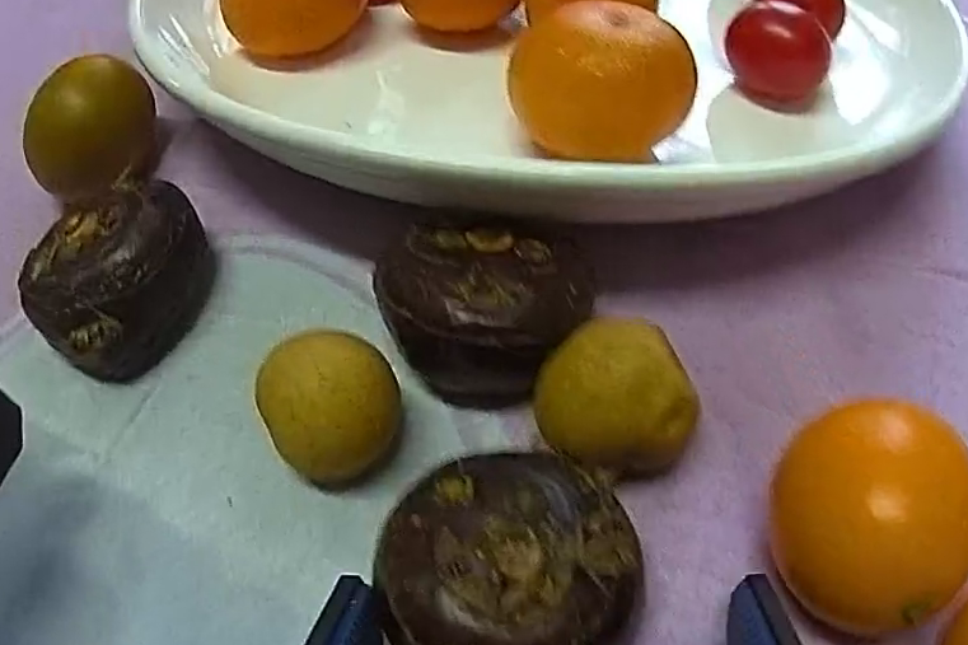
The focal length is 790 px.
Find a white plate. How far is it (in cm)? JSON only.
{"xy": [393, 116], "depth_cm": 18.9}
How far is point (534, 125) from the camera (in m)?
0.169
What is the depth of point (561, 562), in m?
0.111
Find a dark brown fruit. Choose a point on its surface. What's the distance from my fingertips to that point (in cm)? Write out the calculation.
Where the fingertips would meet: pixel (562, 610), depth ≈ 12.9 cm
Dark brown fruit: pixel (513, 559), depth ≈ 11.1 cm
Forward = object depth - fingertip depth = 11.1 - 12.9 = -1.8 cm
Right of the fingertips ≈ -0.7 cm
Down from the fingertips ≈ -1.3 cm
Straight-line distance = sqrt(forward^2 + right^2 + down^2) = sqrt((-1.8)^2 + (-0.7)^2 + (-1.3)^2) = 2.3 cm
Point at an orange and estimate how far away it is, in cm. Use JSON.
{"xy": [873, 490], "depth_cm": 11.0}
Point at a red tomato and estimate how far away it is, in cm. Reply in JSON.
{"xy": [775, 47], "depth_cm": 19.1}
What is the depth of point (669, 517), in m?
0.137
